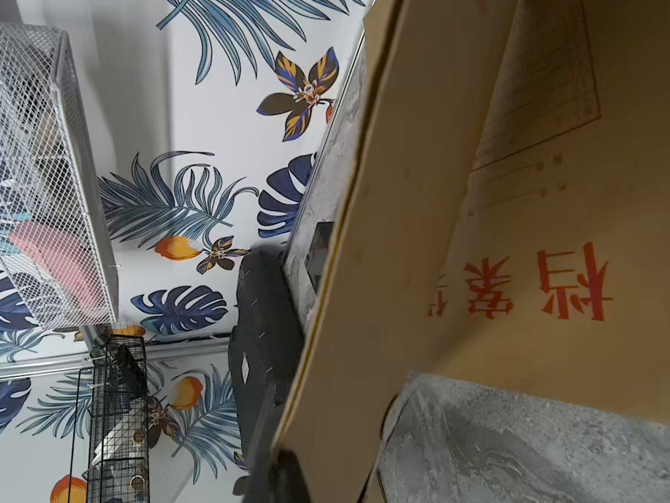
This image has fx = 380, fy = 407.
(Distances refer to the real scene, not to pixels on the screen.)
### Report the point-to-point distance between point (516, 286) and point (157, 451).
about 87.2 centimeters

### Which is closer to where the photo was taken from, point (265, 398) or point (193, 374)?
point (265, 398)

### What's the distance to point (6, 146) from the camera position?
about 30.8 centimeters

